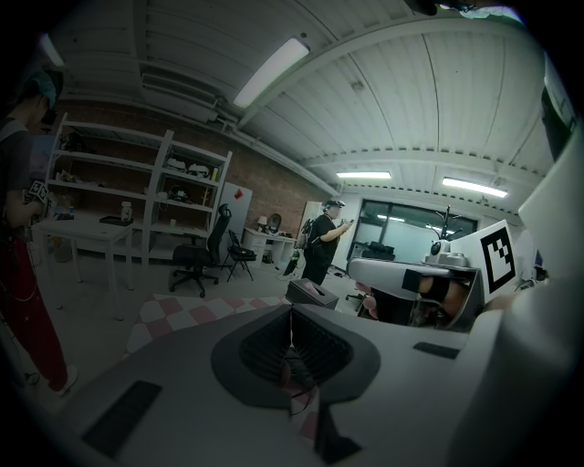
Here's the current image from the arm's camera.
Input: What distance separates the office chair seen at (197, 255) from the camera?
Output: 1.41 m
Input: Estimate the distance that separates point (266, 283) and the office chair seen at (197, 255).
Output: 1.39 m
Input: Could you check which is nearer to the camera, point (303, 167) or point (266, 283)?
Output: point (266, 283)
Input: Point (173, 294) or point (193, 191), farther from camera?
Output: point (193, 191)
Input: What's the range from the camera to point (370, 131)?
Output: 1.81 m
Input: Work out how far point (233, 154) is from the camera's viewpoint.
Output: 2.61 m
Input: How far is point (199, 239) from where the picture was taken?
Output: 2.48 m
